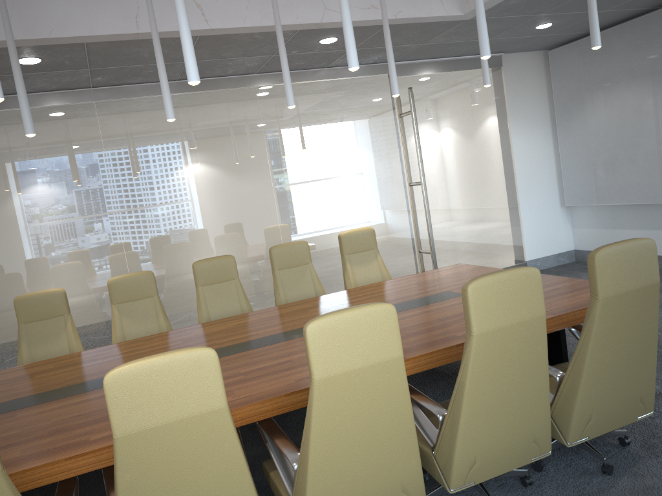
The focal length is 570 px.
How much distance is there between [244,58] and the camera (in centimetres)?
656

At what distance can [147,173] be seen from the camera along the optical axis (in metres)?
7.11

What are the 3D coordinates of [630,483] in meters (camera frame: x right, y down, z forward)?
(1.71, 1.35, 3.27)

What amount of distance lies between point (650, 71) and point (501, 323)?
6.41 metres

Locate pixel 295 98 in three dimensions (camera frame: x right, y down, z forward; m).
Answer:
(-0.48, -2.02, 7.75)

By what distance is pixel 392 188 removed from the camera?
27.3 ft

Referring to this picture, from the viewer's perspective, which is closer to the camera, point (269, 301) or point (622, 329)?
point (622, 329)

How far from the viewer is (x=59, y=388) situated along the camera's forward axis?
381cm

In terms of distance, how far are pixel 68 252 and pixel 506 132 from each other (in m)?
6.58

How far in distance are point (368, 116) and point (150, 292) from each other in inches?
165

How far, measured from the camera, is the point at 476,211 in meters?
8.91

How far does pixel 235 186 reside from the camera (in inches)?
296

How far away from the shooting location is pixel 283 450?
2.84m

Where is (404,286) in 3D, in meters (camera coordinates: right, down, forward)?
(0.68, 0.36, 5.34)

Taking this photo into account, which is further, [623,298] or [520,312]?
[623,298]

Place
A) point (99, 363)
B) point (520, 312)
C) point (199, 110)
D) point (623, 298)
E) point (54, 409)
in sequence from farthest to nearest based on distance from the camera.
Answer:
point (199, 110) > point (99, 363) > point (54, 409) > point (623, 298) > point (520, 312)

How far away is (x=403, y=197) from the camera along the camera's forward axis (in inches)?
331

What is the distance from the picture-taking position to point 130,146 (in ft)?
23.1

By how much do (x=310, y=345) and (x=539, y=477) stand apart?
78.1 inches

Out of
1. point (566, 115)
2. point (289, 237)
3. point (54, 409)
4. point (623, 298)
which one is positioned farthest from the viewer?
point (566, 115)

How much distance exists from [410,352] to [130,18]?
12.3 feet

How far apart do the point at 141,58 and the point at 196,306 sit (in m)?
3.12

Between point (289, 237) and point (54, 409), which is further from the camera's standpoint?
point (289, 237)
